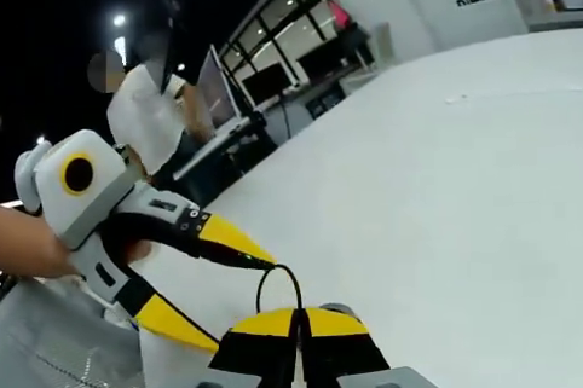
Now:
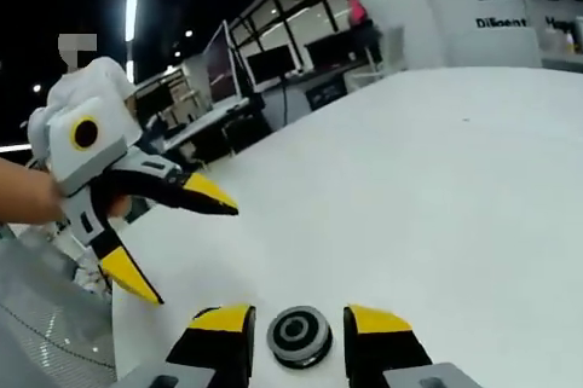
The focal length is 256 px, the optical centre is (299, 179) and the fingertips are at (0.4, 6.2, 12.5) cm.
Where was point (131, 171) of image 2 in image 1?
[138, 213]
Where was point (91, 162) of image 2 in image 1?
[91, 207]
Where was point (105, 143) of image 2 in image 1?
[104, 182]
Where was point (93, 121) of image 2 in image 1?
[86, 158]
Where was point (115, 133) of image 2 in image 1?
[114, 169]
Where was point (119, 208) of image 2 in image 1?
[137, 252]
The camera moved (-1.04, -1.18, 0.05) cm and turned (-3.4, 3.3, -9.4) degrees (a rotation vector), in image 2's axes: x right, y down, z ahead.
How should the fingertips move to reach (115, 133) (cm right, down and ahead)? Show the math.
Match in image 1: (114, 169)
Lens distortion: too large to triangulate
Estimated depth ≈ 18.0 cm
Right of the camera ≈ -16.1 cm
Down from the camera ≈ -4.1 cm
Offset = (right, down, depth) − fingertips = (-16.1, -4.1, 18.0) − (0.4, 6.2, 12.5) = (-16.5, -10.3, 5.5) cm
If I closed now, would that point be between the fingertips? no
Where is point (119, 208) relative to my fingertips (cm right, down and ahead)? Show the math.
Match in image 1: (137, 252)
Lens distortion: too large to triangulate
Estimated depth ≈ 22.0 cm
Right of the camera ≈ -19.0 cm
Down from the camera ≈ 3.0 cm
Offset = (right, down, depth) − fingertips = (-19.0, 3.0, 22.0) − (0.4, 6.2, 12.5) = (-19.4, -3.2, 9.5) cm
If I closed now, would that point be between the fingertips? no
